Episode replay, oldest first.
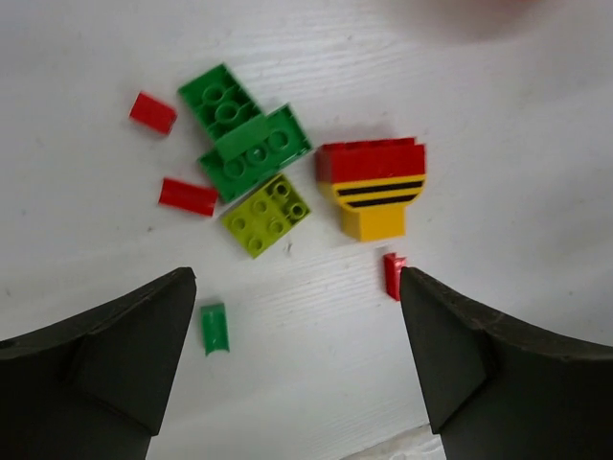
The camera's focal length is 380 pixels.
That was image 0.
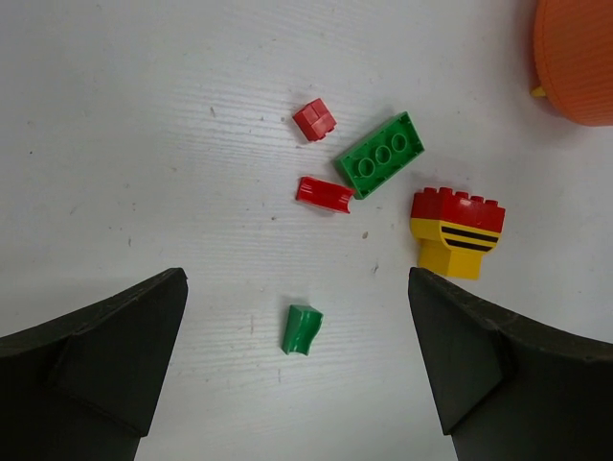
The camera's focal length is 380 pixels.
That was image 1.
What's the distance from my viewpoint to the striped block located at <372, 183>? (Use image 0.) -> 22.9cm
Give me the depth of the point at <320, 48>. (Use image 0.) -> 23.6cm
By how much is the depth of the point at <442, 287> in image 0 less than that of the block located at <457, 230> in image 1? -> 15.0cm
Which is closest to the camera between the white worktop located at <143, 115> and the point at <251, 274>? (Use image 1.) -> The white worktop located at <143, 115>
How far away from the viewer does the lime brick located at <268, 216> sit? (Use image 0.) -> 22.7cm
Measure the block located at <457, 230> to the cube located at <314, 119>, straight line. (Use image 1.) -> 12.8cm
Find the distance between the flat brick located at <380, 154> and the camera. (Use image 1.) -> 25.9cm
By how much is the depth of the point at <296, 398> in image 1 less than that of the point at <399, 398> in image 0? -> 4.4cm
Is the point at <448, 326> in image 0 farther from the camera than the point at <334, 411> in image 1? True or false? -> False
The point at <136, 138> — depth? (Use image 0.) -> 21.7cm
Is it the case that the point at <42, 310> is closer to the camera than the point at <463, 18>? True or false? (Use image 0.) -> True
